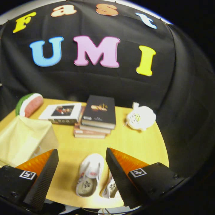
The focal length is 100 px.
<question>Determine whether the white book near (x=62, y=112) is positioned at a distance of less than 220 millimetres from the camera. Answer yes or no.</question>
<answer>No</answer>
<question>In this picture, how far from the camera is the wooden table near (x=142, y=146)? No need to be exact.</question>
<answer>The camera is 465 millimetres from the wooden table near (x=142, y=146).</answer>
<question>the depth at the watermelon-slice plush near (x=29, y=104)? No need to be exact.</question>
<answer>It's roughly 506 millimetres from the lens.</answer>
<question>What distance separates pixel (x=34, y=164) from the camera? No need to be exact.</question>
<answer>I'd say 69 millimetres.</answer>
